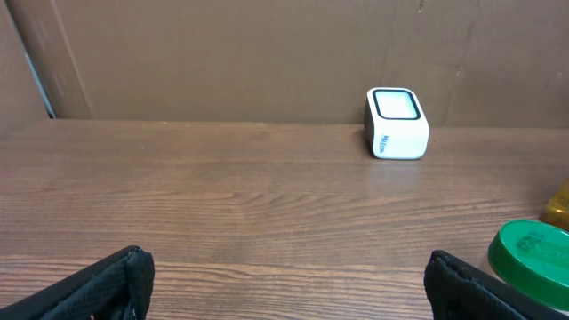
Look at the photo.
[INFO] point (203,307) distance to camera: 261 millimeters
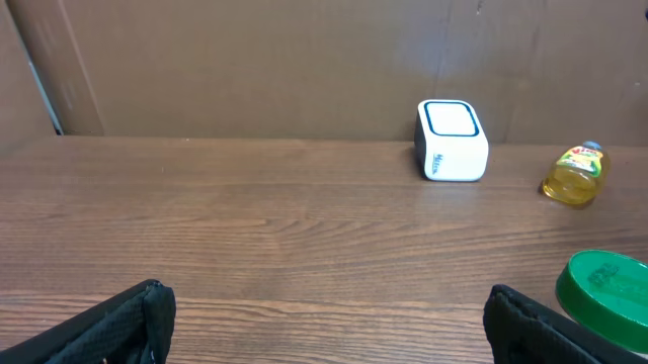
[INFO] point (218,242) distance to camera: 372 millimeters
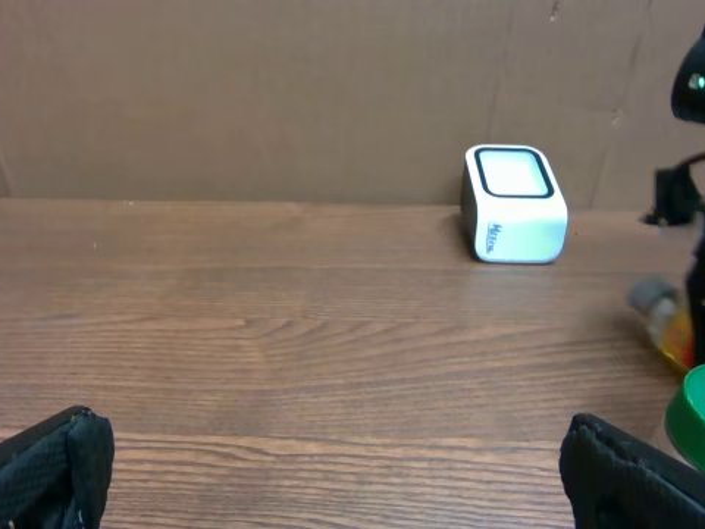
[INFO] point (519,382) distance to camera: 353 millimeters
